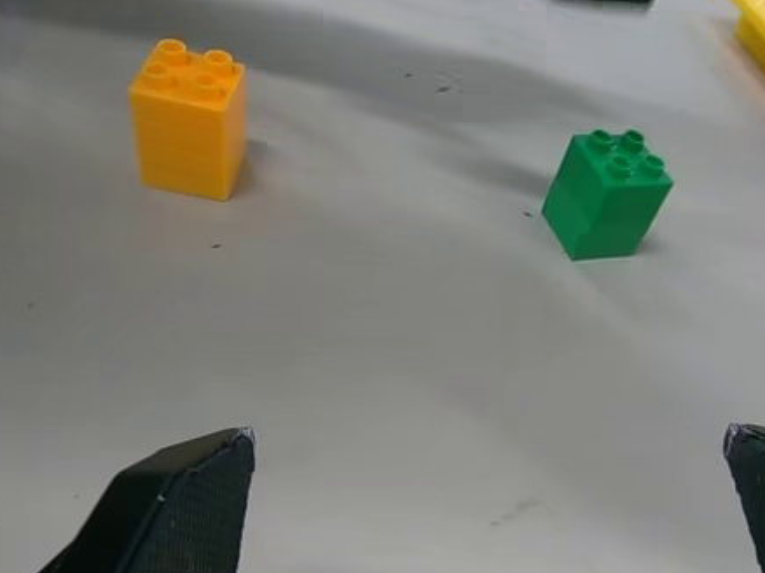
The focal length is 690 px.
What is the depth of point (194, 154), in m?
0.232
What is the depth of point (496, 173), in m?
0.296
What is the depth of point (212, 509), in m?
0.085
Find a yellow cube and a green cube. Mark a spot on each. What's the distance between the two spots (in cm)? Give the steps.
Yellow cube: pixel (187, 98), depth ≈ 21.9 cm
Green cube: pixel (612, 186), depth ≈ 25.0 cm
Gap in the image plane ≈ 14.5 cm
Depth gap = 25.0 - 21.9 = 3.1 cm
Total distance = √(gap in the image plane² + depth gap²) = √(14.5² + 3.1²) = 14.8 cm
